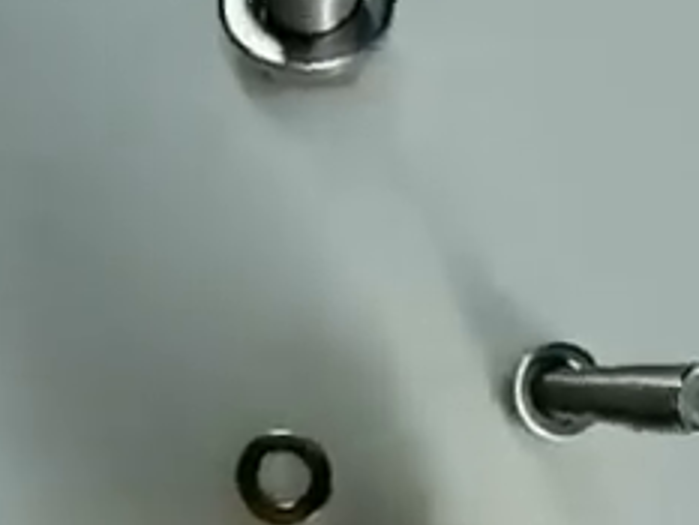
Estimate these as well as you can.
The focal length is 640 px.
Q1. What does the small metal washer at (280, 442) measure across? Measure in millimetres.
A1. 20

